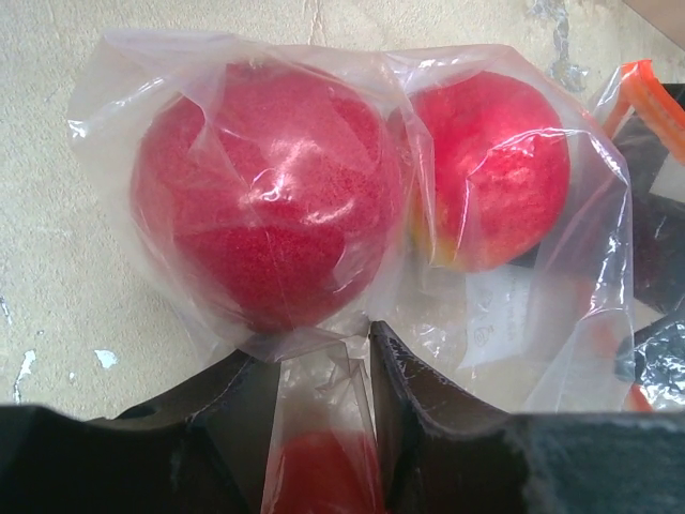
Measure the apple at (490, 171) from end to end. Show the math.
Physical size ≈ 7.1 cm
Endpoints: (490, 73), (491, 268)
Size in the image = √((491 - 490)² + (268 - 73)²) = 195 px
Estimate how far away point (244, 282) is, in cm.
10.3
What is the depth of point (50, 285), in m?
0.14
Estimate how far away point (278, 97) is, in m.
0.11
